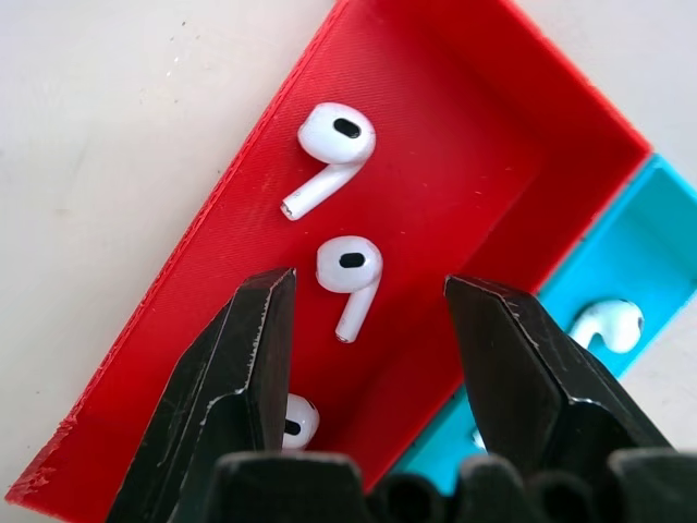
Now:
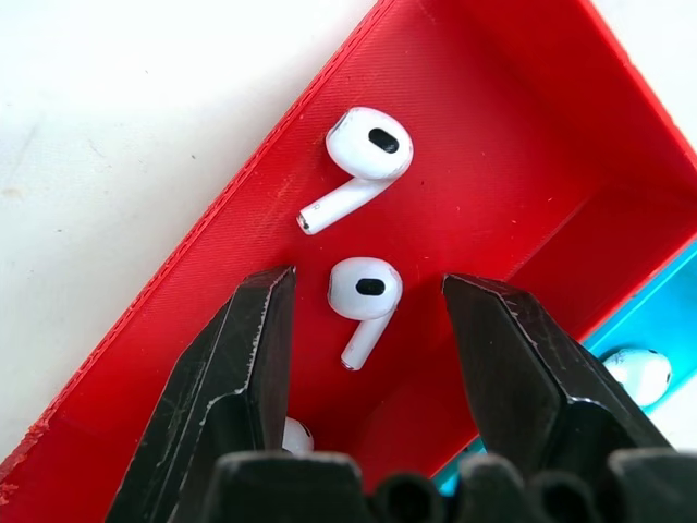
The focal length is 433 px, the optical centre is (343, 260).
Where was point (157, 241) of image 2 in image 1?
[159, 241]
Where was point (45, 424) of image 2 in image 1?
[73, 419]
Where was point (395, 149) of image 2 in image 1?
[359, 135]
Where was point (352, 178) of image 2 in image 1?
[325, 165]
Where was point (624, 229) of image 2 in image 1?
[572, 185]
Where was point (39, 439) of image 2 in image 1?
[69, 432]
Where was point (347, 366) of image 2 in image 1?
[342, 339]
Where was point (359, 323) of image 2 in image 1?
[349, 296]
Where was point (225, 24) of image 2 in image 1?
[201, 44]
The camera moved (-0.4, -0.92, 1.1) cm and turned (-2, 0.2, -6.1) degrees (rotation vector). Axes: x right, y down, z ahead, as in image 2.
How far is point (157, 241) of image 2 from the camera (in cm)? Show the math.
In image 1: (159, 241)
Lens distortion: small
Corrected for the turn = (159, 241) rotated by (2, -0.2, 6.1) degrees = (161, 206)
Parallax in y = 206 − 241 = -35 px
Pixels from centre = 206 − 260 = -54 px
Depth = (focal length × move down − pixels from centre × move ahead) ÷ parallax = (433 × (-0.92) − (-54) × 1.1) ÷ (-35) = (-398.36 − (-59.4)) ÷ (-35) = -338.96 ÷ (-35) = 9.7 cm
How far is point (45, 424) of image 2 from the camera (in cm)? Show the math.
In image 1: (73, 419)
Lens distortion: small
Corrected for the turn = (73, 419) rotated by (2, -0.2, 6.1) degrees = (59, 373)
Parallax in y = 373 − 424 = -51 px
Pixels from centre = 373 − 260 = 113 px
Depth = (focal length × move down − pixels from centre × move ahead) ÷ parallax = (433 × (-0.92) − 113 × 1.1) ÷ (-51) = (-398.36 − 124.3) ÷ (-51) = -522.66 ÷ (-51) = 10.2 cm
